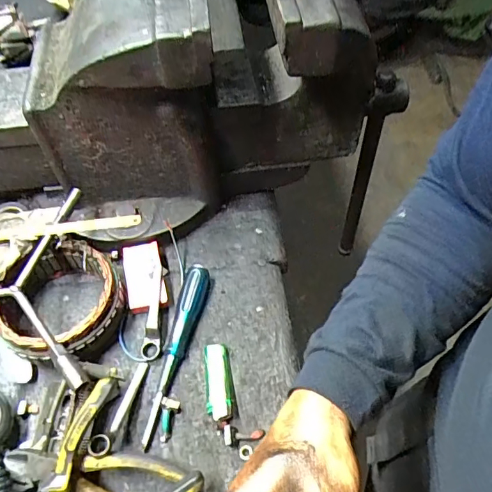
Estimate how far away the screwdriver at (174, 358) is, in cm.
49.9
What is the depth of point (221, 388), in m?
0.480
